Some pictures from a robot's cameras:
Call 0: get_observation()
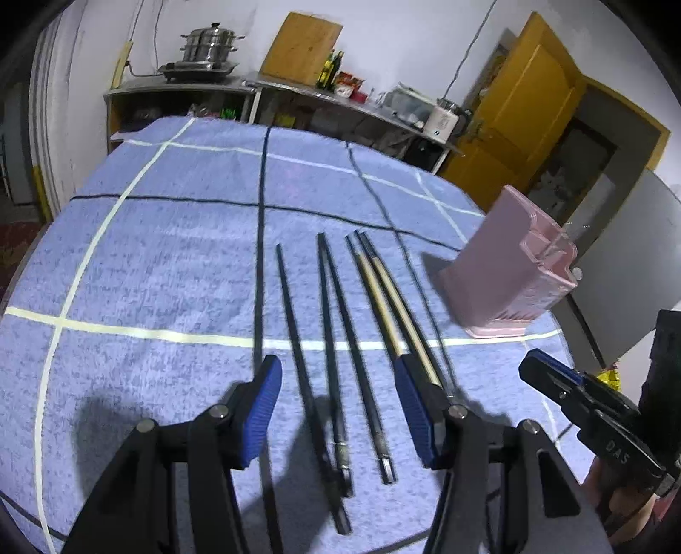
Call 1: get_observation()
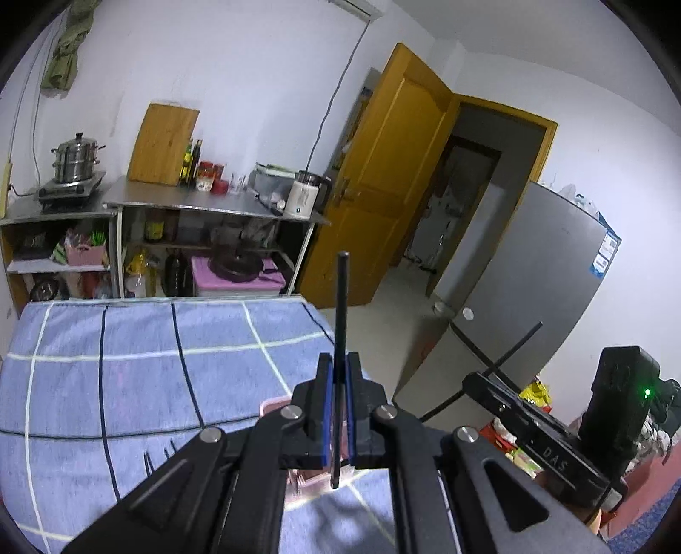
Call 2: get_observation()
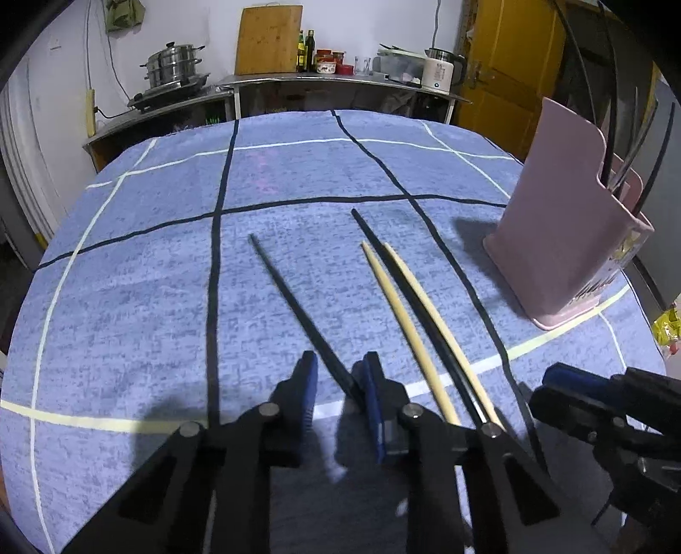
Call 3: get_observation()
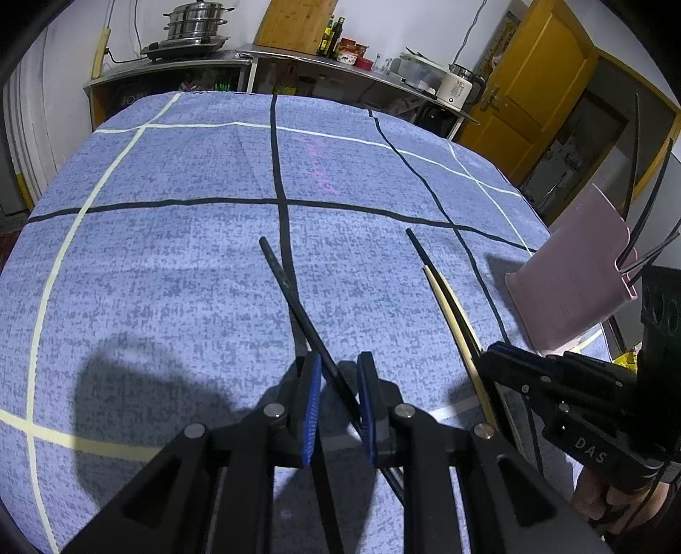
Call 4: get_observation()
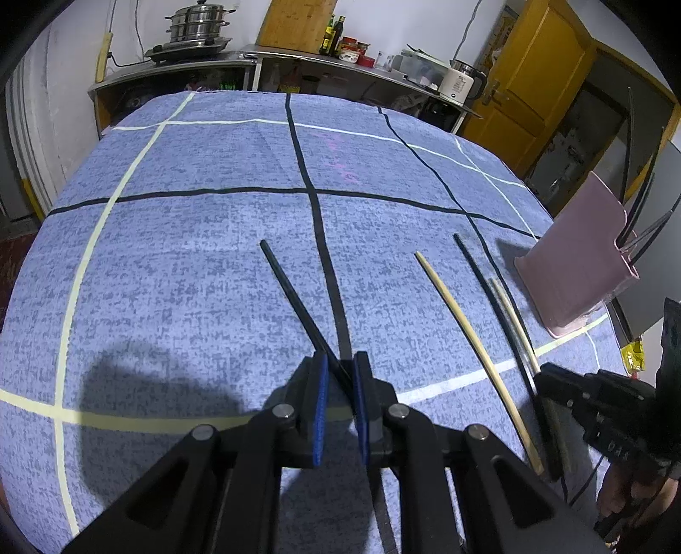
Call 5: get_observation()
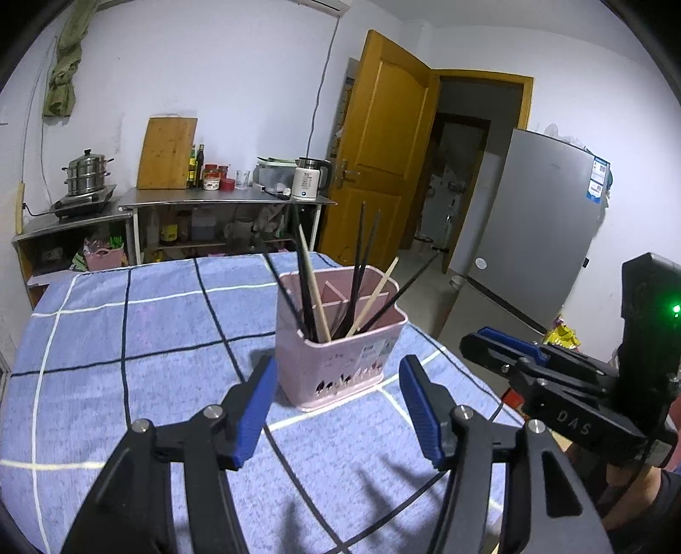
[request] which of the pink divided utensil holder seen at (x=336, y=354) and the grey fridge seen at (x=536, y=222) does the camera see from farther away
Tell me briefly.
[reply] It would be the grey fridge.
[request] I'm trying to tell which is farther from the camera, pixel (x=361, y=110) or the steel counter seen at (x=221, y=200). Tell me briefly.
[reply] That would be pixel (x=361, y=110).
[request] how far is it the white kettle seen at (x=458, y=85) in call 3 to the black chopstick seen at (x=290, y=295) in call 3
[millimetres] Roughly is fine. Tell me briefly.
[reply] Straight line: 1316 millimetres.
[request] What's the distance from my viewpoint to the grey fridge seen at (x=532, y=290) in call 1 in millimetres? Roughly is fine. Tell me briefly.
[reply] Looks like 848 millimetres.
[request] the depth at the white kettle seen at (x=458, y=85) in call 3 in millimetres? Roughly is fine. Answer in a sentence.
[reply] The white kettle seen at (x=458, y=85) in call 3 sits about 830 millimetres away.
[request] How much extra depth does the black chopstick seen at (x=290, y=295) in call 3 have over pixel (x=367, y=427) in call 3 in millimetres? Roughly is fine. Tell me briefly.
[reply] About 68 millimetres.
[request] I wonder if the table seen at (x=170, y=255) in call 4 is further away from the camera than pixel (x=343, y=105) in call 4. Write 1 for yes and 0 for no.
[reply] 0
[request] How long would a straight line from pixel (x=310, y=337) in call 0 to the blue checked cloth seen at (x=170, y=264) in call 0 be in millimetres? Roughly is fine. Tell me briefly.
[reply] Somewhere around 126 millimetres.
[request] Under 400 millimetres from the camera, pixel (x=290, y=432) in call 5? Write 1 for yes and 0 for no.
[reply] 1
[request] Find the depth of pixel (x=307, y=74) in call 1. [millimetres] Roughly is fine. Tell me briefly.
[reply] Its depth is about 1185 millimetres.
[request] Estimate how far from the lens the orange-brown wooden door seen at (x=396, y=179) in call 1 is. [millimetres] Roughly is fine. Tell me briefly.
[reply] I'd estimate 1635 millimetres.
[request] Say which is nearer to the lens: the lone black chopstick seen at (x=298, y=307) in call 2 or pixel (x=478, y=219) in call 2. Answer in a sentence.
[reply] That would be the lone black chopstick seen at (x=298, y=307) in call 2.
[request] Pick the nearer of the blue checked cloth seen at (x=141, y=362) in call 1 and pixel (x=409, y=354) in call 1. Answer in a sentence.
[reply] The blue checked cloth seen at (x=141, y=362) in call 1 is closer.
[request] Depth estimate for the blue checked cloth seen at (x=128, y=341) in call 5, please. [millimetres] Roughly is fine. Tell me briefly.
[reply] I'd say 299 millimetres.
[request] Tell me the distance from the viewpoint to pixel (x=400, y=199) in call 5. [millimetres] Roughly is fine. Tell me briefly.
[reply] It's roughly 1910 millimetres from the lens.
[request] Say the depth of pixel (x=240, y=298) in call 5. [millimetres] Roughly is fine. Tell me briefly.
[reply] Close to 469 millimetres.
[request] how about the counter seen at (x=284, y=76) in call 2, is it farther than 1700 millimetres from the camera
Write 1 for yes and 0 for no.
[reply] 0
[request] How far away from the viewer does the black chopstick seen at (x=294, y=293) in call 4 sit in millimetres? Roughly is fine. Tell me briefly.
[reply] 141 millimetres or so.
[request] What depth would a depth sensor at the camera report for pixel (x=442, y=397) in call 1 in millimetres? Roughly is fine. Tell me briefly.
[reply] Approximately 1179 millimetres.
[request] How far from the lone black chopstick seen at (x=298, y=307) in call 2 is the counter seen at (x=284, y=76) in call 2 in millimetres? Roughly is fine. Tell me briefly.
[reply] The distance is about 1175 millimetres.
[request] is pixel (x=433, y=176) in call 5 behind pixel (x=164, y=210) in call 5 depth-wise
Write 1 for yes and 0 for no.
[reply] 1
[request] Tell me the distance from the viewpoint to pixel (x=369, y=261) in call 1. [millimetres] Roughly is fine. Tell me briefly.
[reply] Close to 1999 millimetres.
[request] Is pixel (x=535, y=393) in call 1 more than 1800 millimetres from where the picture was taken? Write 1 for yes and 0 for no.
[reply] 0
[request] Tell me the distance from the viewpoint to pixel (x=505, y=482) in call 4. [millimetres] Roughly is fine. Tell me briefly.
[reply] Looks like 45 millimetres.
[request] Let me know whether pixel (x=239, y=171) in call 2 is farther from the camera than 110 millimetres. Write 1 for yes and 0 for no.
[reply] 1
